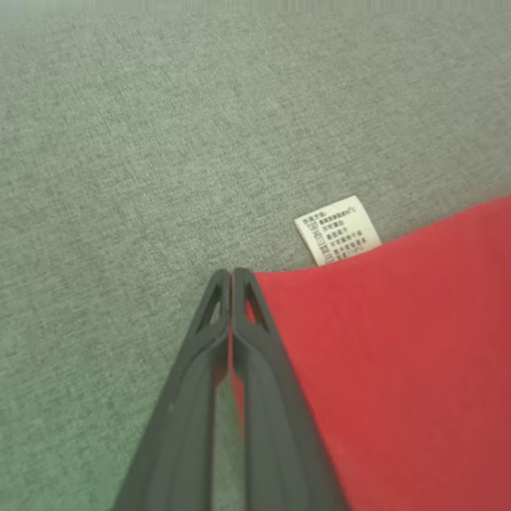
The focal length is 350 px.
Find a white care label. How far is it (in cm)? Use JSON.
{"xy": [335, 228], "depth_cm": 12.6}
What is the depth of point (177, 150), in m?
0.126
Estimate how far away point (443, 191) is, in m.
0.140
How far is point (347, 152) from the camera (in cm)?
13.7
